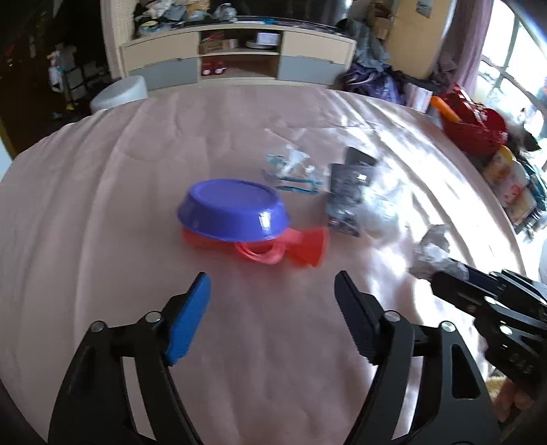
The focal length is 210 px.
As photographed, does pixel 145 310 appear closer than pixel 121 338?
No

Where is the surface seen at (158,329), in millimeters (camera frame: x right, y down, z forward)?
(-43, 40, 62)

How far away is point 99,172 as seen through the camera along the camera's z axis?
0.168 m

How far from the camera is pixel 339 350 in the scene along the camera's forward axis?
4.39 inches

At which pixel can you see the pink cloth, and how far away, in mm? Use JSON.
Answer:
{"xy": [103, 205], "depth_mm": 147}

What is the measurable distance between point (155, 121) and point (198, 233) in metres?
0.214

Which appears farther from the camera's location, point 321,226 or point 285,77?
point 285,77

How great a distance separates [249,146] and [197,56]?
3.925 feet

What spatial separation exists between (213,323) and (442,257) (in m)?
0.157

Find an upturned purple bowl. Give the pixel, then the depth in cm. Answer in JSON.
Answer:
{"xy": [232, 208], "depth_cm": 11.1}

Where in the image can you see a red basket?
[475, 127]

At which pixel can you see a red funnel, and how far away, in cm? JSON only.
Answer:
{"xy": [308, 246], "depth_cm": 13.2}

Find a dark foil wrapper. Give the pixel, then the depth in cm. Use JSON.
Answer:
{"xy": [345, 195], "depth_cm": 13.4}

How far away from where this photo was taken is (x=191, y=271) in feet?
0.429

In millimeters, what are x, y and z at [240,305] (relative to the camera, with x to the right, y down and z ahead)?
(-21, 53, 123)

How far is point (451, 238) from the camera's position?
173 millimetres

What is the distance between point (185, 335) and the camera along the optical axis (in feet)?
0.227

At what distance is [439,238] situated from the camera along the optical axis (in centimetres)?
11.7

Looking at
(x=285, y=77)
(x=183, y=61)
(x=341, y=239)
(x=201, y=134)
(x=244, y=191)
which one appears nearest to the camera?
(x=244, y=191)

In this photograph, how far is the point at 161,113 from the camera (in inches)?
9.38

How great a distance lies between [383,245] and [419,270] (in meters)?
0.044

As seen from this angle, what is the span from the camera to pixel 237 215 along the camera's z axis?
0.359 feet

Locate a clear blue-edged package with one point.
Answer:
(290,171)
